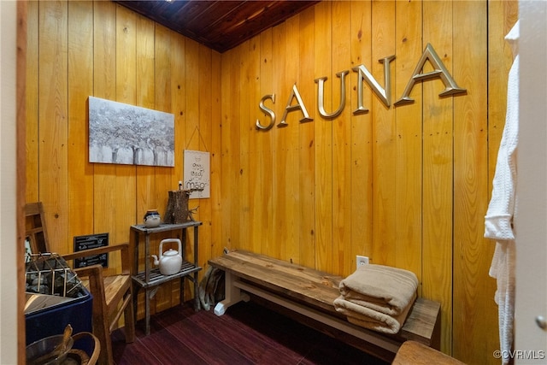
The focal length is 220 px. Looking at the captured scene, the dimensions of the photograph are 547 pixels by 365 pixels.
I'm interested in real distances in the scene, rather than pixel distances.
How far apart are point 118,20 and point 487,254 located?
285 cm

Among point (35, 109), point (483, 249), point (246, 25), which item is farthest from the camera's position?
point (246, 25)

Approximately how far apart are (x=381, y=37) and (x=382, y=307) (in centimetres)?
157

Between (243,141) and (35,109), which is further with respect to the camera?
(243,141)

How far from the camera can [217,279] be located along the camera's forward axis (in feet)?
7.07

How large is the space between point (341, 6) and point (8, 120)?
6.24 ft

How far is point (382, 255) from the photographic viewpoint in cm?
144

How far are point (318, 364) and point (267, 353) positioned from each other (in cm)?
33

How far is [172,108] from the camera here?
2012 millimetres

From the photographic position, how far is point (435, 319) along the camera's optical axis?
111cm

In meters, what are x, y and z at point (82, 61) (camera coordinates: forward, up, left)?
(1.56, 0.84, 1.33)

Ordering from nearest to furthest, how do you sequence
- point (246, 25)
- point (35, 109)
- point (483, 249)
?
point (483, 249) < point (35, 109) < point (246, 25)

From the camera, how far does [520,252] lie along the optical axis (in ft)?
1.40

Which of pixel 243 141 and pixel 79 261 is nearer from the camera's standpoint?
pixel 79 261

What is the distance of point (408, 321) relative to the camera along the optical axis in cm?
110

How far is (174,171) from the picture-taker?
2.03 meters

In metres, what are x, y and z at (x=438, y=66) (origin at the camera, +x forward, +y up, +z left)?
(1.24, 0.64, -0.91)

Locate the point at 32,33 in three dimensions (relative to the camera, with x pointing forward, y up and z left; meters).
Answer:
(1.37, 0.91, 1.47)

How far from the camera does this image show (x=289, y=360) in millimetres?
1428

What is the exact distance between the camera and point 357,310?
3.60 ft

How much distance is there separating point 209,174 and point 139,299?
1.21 meters

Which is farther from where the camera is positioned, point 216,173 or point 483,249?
point 216,173

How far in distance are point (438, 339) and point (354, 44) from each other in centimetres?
189
